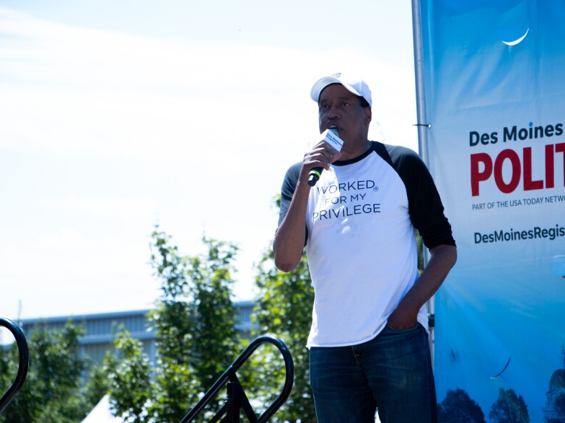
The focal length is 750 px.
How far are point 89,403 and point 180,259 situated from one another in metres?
15.0

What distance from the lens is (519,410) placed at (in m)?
3.57

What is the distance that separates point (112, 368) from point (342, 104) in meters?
6.69

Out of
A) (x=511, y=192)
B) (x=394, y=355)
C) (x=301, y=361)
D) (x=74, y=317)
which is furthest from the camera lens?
(x=74, y=317)

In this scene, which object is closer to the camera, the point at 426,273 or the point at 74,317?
the point at 426,273

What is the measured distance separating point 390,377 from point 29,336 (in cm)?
2135

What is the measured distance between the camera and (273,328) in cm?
824

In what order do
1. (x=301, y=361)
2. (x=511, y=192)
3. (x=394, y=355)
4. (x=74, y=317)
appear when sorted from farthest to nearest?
(x=74, y=317), (x=301, y=361), (x=511, y=192), (x=394, y=355)

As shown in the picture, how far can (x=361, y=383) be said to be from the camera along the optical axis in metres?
2.79

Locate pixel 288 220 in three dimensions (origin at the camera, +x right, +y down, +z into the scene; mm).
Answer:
(22, 33, 2851)

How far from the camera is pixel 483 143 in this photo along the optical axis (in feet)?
12.1

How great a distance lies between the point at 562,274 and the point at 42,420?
16.4 m

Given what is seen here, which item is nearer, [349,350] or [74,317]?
[349,350]

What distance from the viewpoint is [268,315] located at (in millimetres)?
8424

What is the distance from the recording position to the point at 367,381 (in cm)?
278

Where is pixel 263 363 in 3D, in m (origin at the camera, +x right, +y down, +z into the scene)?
(-0.21, 1.64, 8.15)

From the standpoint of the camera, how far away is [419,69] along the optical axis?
3.87 metres

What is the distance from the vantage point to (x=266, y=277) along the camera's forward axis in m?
8.59

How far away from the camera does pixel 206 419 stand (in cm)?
838

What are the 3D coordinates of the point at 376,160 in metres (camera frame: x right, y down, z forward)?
(0.36, -0.20, 2.93)

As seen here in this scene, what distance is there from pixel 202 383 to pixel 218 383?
478cm

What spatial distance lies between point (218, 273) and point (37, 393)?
37.2 feet

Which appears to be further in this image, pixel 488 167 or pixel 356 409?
pixel 488 167
